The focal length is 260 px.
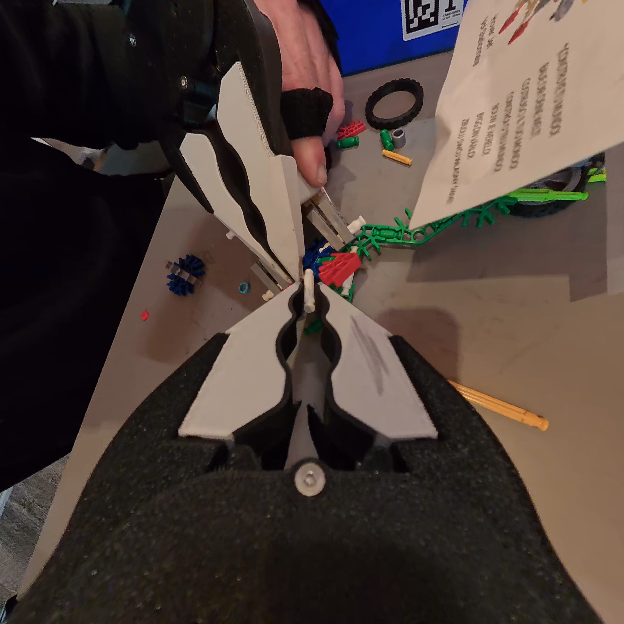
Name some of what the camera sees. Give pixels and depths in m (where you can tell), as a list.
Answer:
- trailing green chain (388, 235)
- black tyre (393, 102): 0.211 m
- short white rod (309, 291): 0.137 m

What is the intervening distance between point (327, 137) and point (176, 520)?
0.212 metres

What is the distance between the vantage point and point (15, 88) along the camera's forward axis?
21.9 cm

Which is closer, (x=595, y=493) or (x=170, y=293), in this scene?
(x=595, y=493)

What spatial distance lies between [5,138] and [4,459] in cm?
26.8

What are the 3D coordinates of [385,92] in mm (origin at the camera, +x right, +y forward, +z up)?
(60, 215, 180)

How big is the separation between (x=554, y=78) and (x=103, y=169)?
0.633 metres

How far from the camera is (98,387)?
0.769ft

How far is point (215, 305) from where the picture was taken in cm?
21.5

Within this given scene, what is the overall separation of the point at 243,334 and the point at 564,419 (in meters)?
0.148

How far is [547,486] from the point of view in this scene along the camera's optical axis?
115 millimetres

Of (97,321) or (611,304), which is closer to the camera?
(611,304)

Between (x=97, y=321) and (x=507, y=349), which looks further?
(x=97, y=321)

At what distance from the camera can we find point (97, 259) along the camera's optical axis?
0.839 ft

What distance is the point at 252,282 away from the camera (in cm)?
20.9

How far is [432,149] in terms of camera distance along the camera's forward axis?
0.611 feet

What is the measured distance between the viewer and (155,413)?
0.221 ft

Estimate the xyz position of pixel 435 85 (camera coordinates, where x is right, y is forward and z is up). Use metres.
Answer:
(0.096, 0.202, 0.175)
